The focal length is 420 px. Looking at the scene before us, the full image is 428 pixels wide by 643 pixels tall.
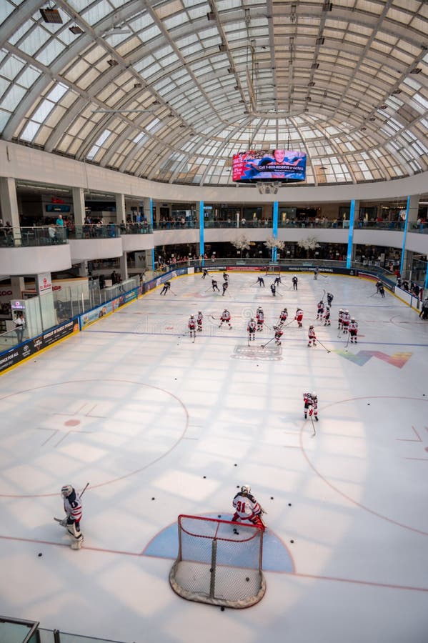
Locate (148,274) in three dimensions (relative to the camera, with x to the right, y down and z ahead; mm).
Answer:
(-5433, -3911, 35281)

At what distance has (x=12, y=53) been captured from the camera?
1692 centimetres

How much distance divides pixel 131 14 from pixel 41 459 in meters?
17.9

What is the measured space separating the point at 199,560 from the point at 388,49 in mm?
24690

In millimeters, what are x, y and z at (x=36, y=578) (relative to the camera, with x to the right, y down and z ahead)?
(-2854, 4121, 6773)

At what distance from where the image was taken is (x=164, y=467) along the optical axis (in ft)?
32.3

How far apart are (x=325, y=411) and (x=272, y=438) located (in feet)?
7.85

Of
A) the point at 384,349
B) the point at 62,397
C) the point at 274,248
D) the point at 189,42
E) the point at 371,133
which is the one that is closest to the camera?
the point at 62,397

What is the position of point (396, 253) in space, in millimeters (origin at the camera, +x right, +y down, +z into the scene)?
(20321, -7581, 46906)

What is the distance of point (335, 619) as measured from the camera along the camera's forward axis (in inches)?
236

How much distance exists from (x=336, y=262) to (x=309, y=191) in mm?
9135

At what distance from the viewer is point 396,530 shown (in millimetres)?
7801

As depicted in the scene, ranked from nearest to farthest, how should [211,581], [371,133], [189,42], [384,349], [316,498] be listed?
[211,581], [316,498], [384,349], [189,42], [371,133]

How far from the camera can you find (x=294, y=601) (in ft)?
20.7

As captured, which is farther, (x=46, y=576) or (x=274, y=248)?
(x=274, y=248)

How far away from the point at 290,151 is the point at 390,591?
25.0 m

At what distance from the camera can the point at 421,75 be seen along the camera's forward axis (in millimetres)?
22141

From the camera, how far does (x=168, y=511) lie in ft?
27.3

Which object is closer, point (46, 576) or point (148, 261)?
point (46, 576)

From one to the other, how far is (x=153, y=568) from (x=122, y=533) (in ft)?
3.57

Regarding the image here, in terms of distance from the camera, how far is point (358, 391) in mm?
14062

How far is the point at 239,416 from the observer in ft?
40.9
